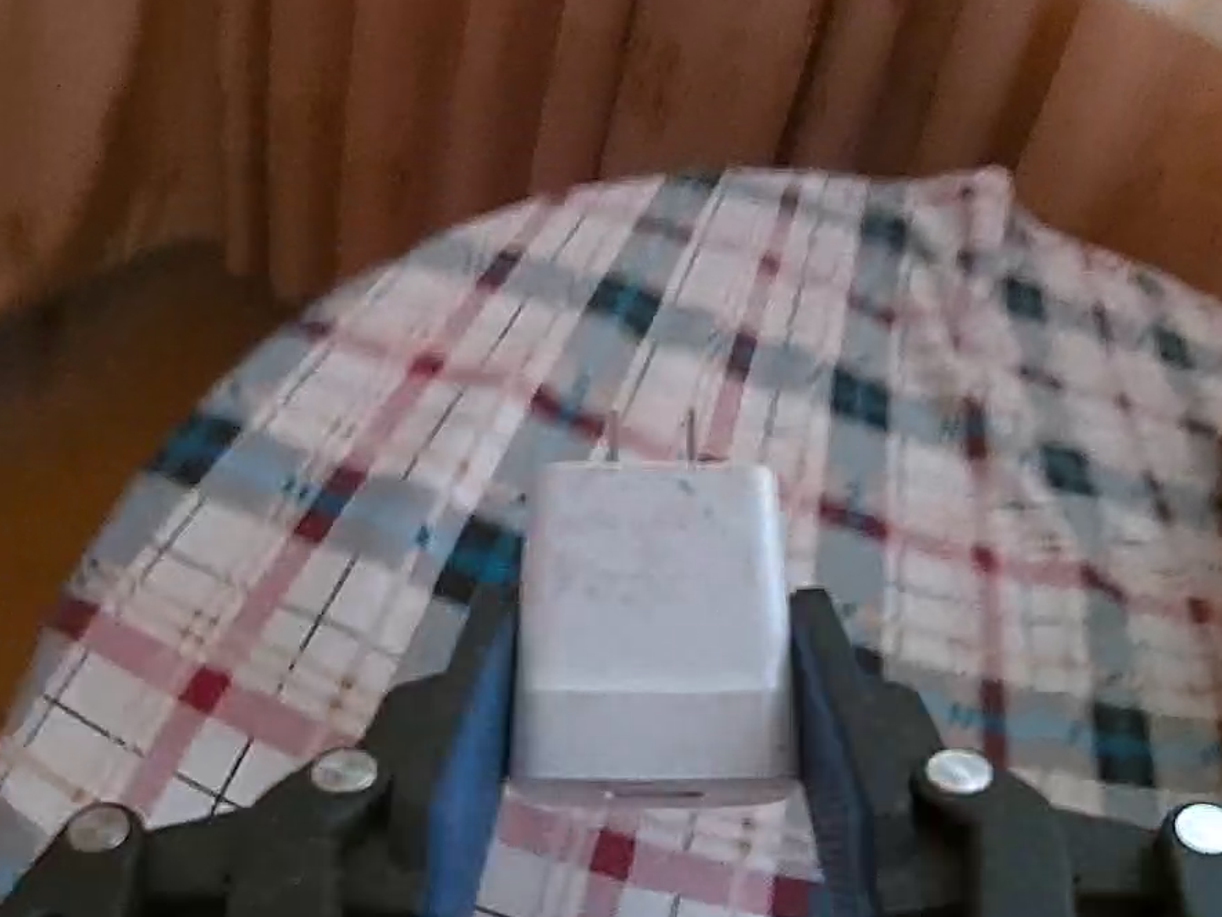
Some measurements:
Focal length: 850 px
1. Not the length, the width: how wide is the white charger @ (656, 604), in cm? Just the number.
3.5
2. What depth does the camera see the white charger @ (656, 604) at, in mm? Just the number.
109
